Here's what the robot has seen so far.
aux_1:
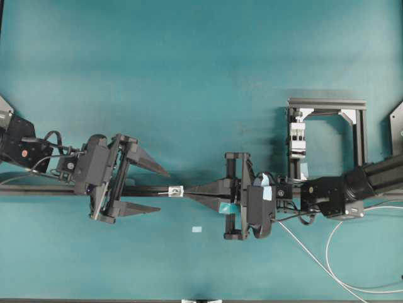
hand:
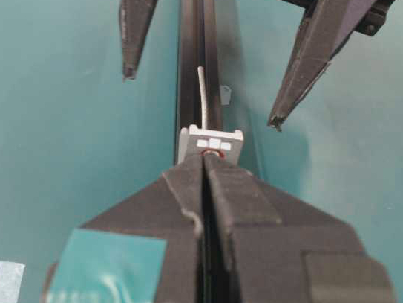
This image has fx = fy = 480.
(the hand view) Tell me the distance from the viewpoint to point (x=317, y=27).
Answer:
About 167 millimetres from the camera.
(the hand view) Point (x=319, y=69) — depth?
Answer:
Estimated at 167 millimetres.
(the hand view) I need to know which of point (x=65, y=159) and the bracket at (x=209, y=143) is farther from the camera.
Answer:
It would be point (x=65, y=159).
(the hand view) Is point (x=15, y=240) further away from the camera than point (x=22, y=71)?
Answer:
No
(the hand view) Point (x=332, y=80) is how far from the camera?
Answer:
I'd estimate 320 millimetres.
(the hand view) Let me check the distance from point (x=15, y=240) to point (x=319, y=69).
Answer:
Looks like 136 millimetres.
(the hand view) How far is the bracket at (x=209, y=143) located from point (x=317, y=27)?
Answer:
Straight line: 55 millimetres.
